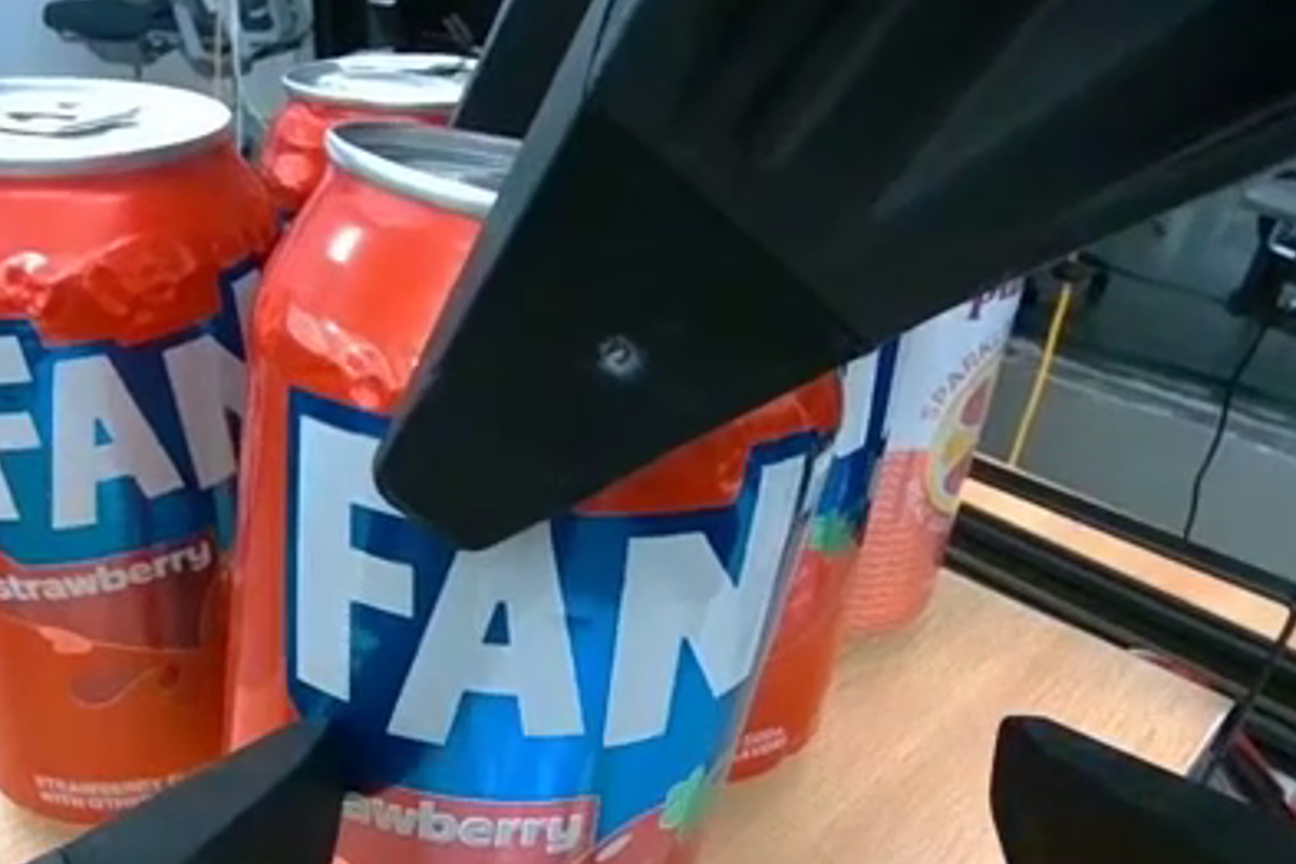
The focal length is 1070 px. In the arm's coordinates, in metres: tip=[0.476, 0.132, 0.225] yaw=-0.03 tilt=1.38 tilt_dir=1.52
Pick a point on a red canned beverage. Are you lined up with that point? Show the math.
Red canned beverage: at (532, 664)
Going straight down, the gripper lands at: (658, 760)
Gap right in the picture ~ -0.014 m
Gap up in the picture ~ -0.001 m
Picture right, in the arm's axes = (cos(yaw), sin(yaw)) = (cos(-0.03), sin(-0.03)) = (1.000, -0.030)
Picture up, in the arm's axes = (-sin(yaw), cos(yaw)) = (0.030, 1.000)
Move = gap right * picture right + gap up * picture up = -0.014 * (1.000, -0.030) + (-0.001) * (0.030, 1.000) = (-0.014, -0.001) m
Target = tip + move = (0.476, 0.132) + (-0.014, -0.001) = (0.462, 0.131) m
Length of the move = sqrt((-0.014)**2 + (-0.001)**2) = 0.014 m
Lined up (within 0.02 m)? 0.014 < 0.02, so yes
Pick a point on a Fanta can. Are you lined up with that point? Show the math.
Fanta can: at (796, 674)
Going straight down, the gripper lands at: (658, 760)
Gap right in the picture ~ 0.039 m
Gap up in the picture ~ 0.080 m
Picture right, in the arm's axes = (cos(yaw), sin(yaw)) = (cos(-0.03), sin(-0.03)) = (1.000, -0.030)
Picture up, in the arm's axes = (-sin(yaw), cos(yaw)) = (0.030, 1.000)
Move = gap right * picture right + gap up * picture up = 0.039 * (1.000, -0.030) + 0.080 * (0.030, 1.000) = (0.041, 0.079) m
Target = tip + move = (0.476, 0.132) + (0.041, 0.079) = (0.517, 0.211) m
Length of the move = sqrt(0.041**2 + 0.079**2) = 0.089 m
Lined up (within 0.02 m)? 0.089 >= 0.02, so no
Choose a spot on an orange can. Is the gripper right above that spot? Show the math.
Orange can: at (951, 361)
Going straight down, the gripper lands at: (658, 760)
Gap right in the picture ~ 0.069 m
Gap up in the picture ~ 0.123 m
Picture right, in the arm's axes = (cos(yaw), sin(yaw)) = (cos(-0.03), sin(-0.03)) = (1.000, -0.030)
Picture up, in the arm's axes = (-sin(yaw), cos(yaw)) = (0.030, 1.000)
Move = gap right * picture right + gap up * picture up = 0.069 * (1.000, -0.030) + 0.123 * (0.030, 1.000) = (0.073, 0.121) m
Target = tip + move = (0.476, 0.132) + (0.073, 0.121) = (0.549, 0.253) m
Length of the move = sqrt(0.073**2 + 0.121**2) = 0.141 m
Lined up (within 0.02 m)? 0.141 >= 0.02, so no
